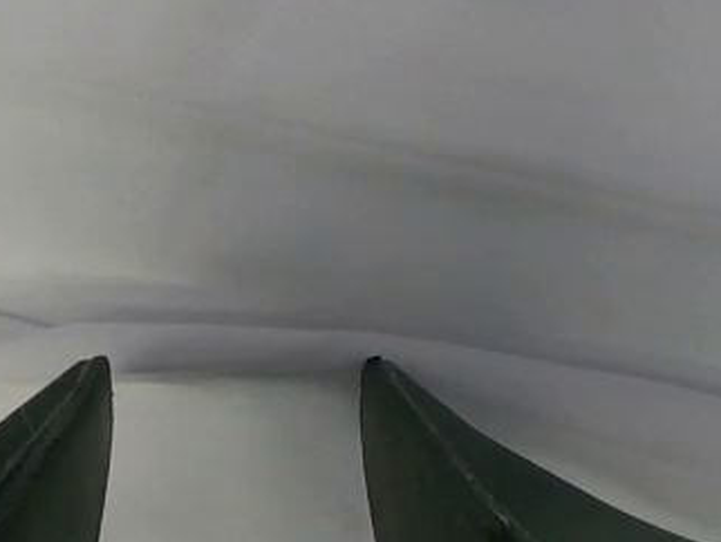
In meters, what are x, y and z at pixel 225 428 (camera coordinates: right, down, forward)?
(-0.028, 0.032, 0.177)

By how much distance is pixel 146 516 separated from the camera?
19.2 cm

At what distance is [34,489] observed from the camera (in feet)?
0.299

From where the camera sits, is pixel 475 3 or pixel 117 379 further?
pixel 117 379

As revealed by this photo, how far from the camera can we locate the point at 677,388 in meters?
0.154

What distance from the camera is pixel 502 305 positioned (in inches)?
6.07

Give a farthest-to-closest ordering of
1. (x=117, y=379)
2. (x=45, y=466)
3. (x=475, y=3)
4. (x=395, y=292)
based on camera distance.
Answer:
(x=117, y=379) → (x=395, y=292) → (x=475, y=3) → (x=45, y=466)

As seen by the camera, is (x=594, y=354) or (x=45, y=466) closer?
(x=45, y=466)

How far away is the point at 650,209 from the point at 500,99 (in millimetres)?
29

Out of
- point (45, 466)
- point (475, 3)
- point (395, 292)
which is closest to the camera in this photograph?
point (45, 466)

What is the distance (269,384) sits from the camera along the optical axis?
0.170 metres

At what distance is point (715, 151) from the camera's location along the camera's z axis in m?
0.137

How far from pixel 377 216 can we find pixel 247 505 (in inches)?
2.83

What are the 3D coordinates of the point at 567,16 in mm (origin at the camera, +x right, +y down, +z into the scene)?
(30, -37, 133)

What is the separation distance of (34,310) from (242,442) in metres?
0.051

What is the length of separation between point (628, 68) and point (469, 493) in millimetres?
74

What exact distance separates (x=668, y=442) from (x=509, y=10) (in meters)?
0.078

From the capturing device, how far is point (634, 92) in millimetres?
136

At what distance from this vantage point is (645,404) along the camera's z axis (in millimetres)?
156

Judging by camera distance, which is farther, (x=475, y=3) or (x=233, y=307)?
(x=233, y=307)

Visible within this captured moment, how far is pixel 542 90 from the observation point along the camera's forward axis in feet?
0.453

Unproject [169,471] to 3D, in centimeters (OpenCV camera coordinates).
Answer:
(-4.1, 4.3, 18.5)
